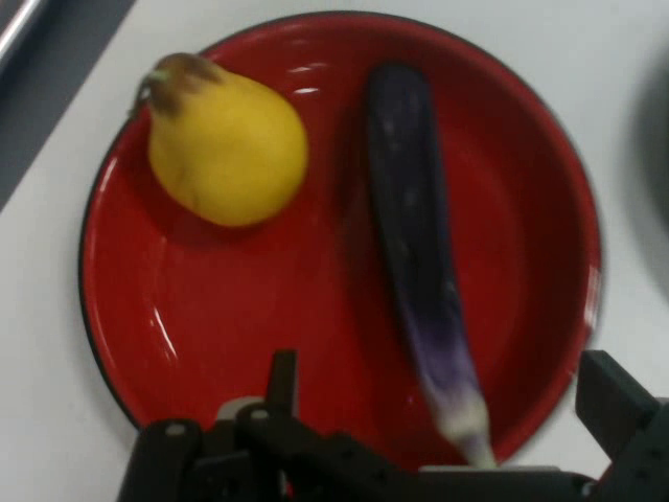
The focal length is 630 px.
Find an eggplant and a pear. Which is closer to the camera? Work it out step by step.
Eggplant: at (417, 224), depth ≈ 31.3 cm
Pear: at (228, 147), depth ≈ 28.1 cm
Depths: 28.1 < 31.3
Answer: pear
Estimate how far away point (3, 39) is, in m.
0.372
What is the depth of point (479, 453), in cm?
28.0
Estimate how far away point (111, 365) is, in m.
0.298
